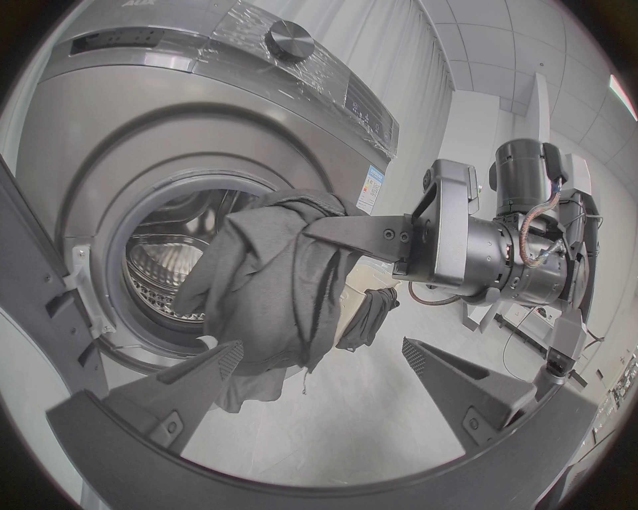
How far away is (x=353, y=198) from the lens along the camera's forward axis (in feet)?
1.04

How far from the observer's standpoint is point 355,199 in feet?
1.06

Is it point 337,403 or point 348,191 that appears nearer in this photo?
point 348,191

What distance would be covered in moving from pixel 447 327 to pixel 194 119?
5.989ft

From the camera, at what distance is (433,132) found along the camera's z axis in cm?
146.6

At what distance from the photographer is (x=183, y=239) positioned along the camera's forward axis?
0.41 meters

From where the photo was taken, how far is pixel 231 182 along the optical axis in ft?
0.58

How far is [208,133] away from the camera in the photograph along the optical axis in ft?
0.46

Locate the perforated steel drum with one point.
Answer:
(156,266)

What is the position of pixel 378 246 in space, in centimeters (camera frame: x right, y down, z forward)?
(4.1, -0.5, 11.4)

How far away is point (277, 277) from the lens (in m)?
0.13

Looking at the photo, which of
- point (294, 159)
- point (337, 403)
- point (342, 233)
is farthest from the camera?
point (337, 403)

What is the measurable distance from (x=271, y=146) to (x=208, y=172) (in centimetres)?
8.1

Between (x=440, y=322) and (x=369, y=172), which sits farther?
(x=440, y=322)

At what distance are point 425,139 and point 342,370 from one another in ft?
7.04

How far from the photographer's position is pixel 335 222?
0.12 metres

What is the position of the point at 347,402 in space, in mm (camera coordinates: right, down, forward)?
(109, 552, 514)

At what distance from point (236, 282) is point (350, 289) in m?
0.54
